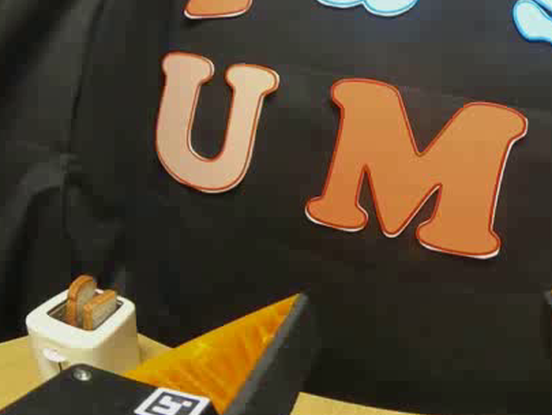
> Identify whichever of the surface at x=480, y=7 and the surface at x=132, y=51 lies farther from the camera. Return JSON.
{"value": "surface at x=132, y=51"}
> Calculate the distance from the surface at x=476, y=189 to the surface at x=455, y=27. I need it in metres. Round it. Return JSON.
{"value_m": 0.35}
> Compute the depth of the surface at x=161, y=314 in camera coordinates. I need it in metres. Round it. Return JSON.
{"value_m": 1.11}
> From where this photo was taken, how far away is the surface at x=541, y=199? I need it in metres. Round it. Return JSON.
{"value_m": 0.68}
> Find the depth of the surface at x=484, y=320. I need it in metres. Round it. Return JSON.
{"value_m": 0.75}
